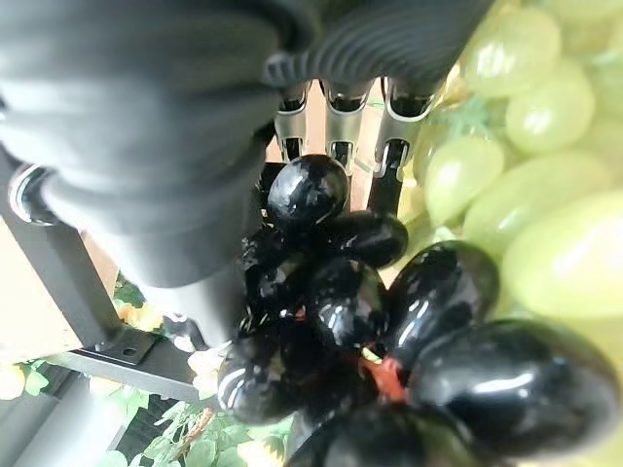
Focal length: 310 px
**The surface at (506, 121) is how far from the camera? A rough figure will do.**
The camera is separated from the surface at (506, 121) by 4 in.

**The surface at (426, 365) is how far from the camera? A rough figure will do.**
The camera is separated from the surface at (426, 365) by 3 in.

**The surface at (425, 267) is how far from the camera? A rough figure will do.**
The camera is separated from the surface at (425, 267) by 3 in.

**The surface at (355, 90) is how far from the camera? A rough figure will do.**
The camera is separated from the surface at (355, 90) by 5 in.

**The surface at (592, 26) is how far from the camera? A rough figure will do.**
The camera is separated from the surface at (592, 26) by 3 in.

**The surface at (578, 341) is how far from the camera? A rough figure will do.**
The camera is separated from the surface at (578, 341) by 2 in.

